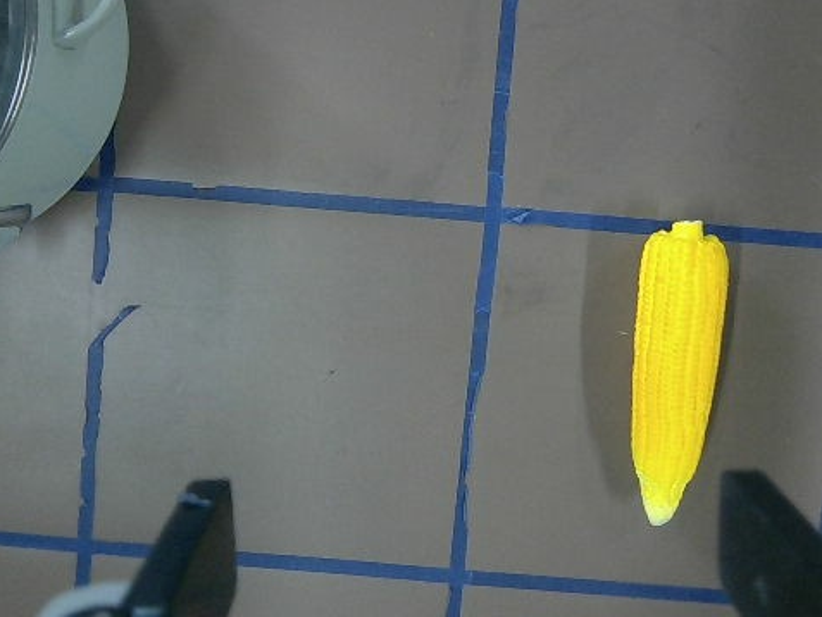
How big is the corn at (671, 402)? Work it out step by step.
Physical size ≈ 18.6 cm
Edge pixels: (659, 525), (689, 221)
Apparent size = √((689 − 659)² + (525 − 221)²) = 305 px
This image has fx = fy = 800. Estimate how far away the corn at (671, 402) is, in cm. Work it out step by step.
Depth = focal length × physical size / apparent size = 800 × 18.6 / 305 = 48.8 cm
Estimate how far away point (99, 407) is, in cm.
50.9
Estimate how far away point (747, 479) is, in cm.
13.9
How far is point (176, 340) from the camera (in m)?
0.51
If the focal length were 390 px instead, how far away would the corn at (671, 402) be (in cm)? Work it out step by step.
Depth = focal length × physical size / apparent size = 390 × 18.6 / 305 = 23.8 cm
